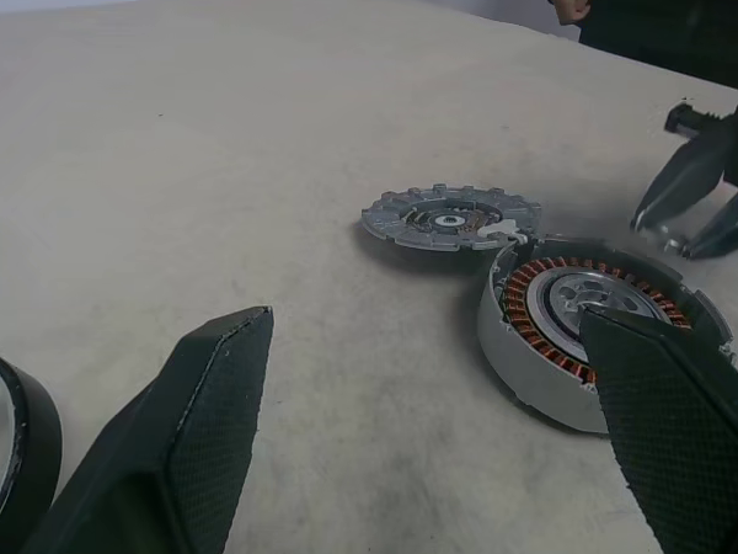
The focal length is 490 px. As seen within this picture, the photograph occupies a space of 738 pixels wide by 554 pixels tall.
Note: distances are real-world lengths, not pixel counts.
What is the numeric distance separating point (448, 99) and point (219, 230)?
0.749ft

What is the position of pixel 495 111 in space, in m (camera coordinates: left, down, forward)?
(-0.094, -0.124, 0.362)

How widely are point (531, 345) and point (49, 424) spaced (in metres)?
0.136

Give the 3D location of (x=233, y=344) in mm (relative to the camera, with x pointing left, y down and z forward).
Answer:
(22, 11, 79)

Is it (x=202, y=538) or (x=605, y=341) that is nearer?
(x=202, y=538)

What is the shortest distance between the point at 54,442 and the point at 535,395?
0.434 feet

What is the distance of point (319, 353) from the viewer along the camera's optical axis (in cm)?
17.4

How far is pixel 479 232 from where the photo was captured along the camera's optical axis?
19.8cm

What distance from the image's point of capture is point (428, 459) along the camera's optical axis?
145 millimetres

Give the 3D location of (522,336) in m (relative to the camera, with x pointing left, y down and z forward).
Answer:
(-0.051, 0.020, 0.162)

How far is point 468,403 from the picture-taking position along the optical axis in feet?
0.531

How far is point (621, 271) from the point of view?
0.192 m

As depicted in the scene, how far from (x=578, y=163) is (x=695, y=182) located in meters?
0.124

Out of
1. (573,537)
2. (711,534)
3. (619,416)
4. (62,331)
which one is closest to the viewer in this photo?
(711,534)

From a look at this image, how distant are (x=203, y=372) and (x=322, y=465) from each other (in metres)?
0.085

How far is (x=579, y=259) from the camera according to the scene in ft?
0.650

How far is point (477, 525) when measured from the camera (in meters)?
0.131

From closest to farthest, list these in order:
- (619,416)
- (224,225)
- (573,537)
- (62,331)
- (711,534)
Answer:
(711,534) → (619,416) → (573,537) → (62,331) → (224,225)

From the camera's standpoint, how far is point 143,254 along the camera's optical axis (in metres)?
0.208

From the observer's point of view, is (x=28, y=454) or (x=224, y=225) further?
(x=224, y=225)

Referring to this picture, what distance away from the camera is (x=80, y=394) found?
0.153 metres

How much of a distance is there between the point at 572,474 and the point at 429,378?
0.053m
